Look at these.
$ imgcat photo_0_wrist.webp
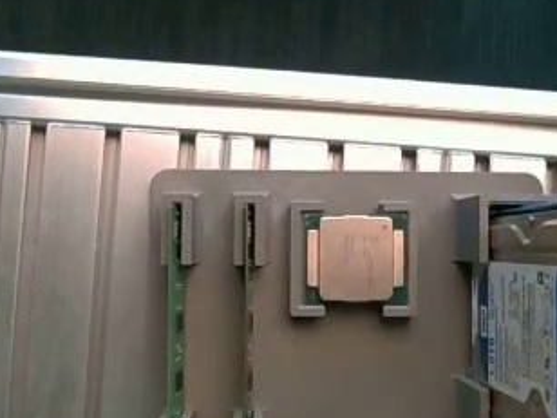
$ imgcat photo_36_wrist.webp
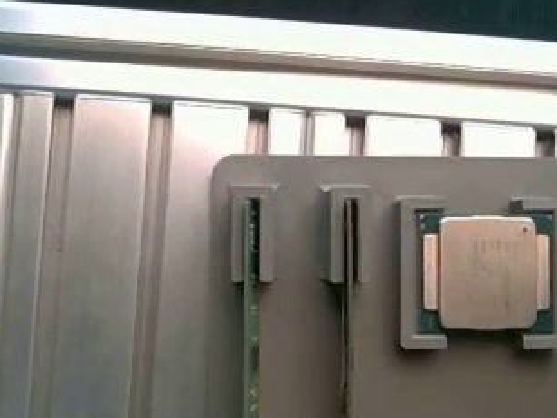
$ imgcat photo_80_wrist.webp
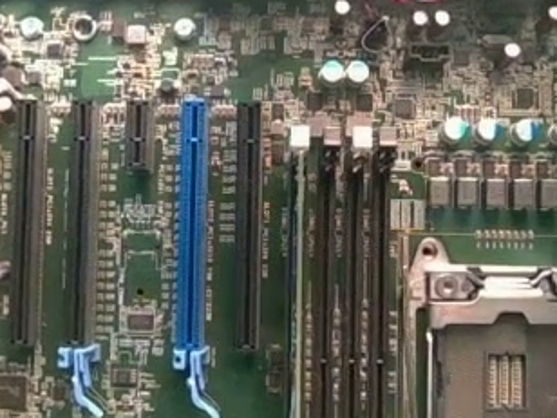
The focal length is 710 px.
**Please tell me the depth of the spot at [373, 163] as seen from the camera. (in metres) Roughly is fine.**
0.26

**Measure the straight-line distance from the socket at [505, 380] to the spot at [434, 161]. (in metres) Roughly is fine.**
0.09

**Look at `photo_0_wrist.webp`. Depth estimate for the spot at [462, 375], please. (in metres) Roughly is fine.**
0.37

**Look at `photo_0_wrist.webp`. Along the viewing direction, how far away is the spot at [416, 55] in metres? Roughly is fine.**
1.27

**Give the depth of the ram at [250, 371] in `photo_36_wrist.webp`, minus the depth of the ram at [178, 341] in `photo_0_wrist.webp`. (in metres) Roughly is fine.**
-0.09

